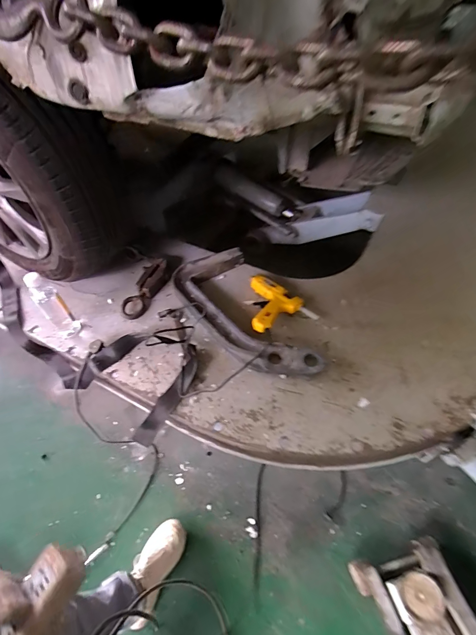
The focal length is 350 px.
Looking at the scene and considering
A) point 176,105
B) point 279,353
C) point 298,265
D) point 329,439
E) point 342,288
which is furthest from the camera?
point 298,265

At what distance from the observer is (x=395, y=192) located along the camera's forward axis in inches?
46.42

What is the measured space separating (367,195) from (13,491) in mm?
1614

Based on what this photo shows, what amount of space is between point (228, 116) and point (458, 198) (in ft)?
2.83

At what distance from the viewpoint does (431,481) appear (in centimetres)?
119.4

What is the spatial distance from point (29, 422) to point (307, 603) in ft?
3.74

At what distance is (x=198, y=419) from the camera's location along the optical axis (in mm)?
789

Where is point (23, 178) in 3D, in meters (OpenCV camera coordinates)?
(-0.413, -0.267, 0.678)

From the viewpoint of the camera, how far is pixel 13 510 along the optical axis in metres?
1.17

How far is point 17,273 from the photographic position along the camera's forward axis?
1.07 meters

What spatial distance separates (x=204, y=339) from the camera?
923 millimetres

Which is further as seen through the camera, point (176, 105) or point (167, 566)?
point (167, 566)

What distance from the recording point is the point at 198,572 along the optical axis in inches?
41.58

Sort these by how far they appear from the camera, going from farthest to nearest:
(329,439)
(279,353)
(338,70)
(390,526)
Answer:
1. (390,526)
2. (279,353)
3. (329,439)
4. (338,70)

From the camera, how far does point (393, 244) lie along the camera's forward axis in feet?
3.25

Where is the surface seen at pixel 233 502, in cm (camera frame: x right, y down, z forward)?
(-1.4, 61.1, 116.3)

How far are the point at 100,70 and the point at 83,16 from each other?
138 millimetres

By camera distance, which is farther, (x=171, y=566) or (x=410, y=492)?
(x=410, y=492)

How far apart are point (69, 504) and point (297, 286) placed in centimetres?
103.9

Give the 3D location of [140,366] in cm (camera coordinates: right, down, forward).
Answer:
(-24.4, 12.3, 88.3)

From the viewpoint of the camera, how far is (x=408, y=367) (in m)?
0.83

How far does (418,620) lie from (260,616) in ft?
1.34

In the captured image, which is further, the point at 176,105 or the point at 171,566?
the point at 171,566
